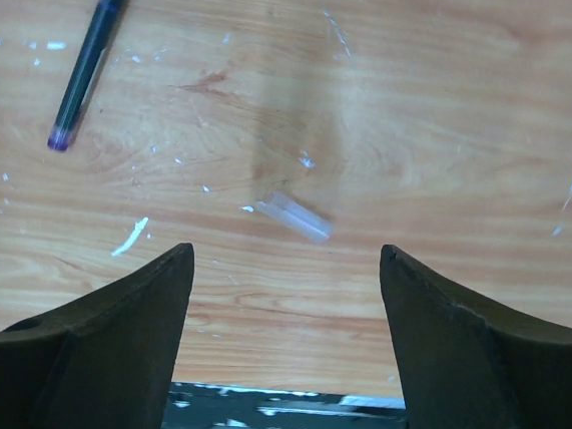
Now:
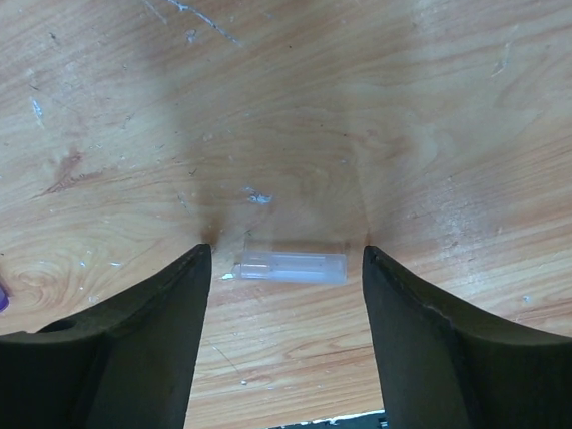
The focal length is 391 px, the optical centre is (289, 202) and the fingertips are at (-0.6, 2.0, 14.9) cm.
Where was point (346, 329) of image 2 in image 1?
[294, 290]
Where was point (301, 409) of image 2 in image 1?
[208, 365]
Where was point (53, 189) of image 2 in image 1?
[187, 88]
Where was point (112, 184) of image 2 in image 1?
[227, 106]
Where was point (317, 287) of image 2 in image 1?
[299, 244]
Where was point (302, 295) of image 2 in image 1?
[283, 246]
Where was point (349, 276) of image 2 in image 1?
[327, 244]
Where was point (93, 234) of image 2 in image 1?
[183, 131]
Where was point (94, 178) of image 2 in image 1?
[220, 96]
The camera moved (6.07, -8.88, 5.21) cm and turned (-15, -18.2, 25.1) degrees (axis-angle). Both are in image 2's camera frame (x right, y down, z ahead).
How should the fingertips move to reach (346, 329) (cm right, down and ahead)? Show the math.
In image 1: (294, 290)
Lens distortion: small
Without the rotation = (294, 290) rotated by (15, 18.2, -25.1) degrees = (435, 152)
Disparity in y = 152 - 329 = -177 px
Pixels from centre = 152 - 202 = -50 px
Depth = (focal length × move down - pixels from centre × move ahead) / disparity = (391 × (-8.88) - (-50) × 5.21) / (-177) = (-3472.08 - (-260.5)) / (-177) = -3211.58 / (-177) = 18.1 cm
Right of the camera = (x - centre x) × depth / focal length = (346 - 289) × 18.1 / 391 = 2.6 cm
Down from the camera = (y - centre y) × depth / focal length = (329 - 202) × 18.1 / 391 = 5.9 cm
Offset = (right, down, depth) - fingertips = (2.6, 5.9, 18.1) - (-0.6, 2.0, 14.9) = (3.2, 3.9, 3.2) cm
Between the fingers? no
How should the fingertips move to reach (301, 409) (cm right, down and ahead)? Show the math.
In image 1: (208, 365)
Lens distortion: small
Without the rotation = (208, 365) rotated by (15, 18.2, -25.1) degrees = (382, 249)
Disparity in y = 249 - 409 = -160 px
Pixels from centre = 249 - 202 = 47 px
Depth = (focal length × move down - pixels from centre × move ahead) / disparity = (391 × (-8.88) - 47 × 5.21) / (-160) = (-3472.08 - 244.87) / (-160) = -3716.95 / (-160) = 23.2 cm
Right of the camera = (x - centre x) × depth / focal length = (301 - 289) × 23.2 / 391 = 0.7 cm
Down from the camera = (y - centre y) × depth / focal length = (409 - 202) × 23.2 / 391 = 12.3 cm
Offset = (right, down, depth) - fingertips = (0.7, 12.3, 23.2) - (-0.6, 2.0, 14.9) = (1.3, 10.3, 8.3) cm
Between the fingers? no
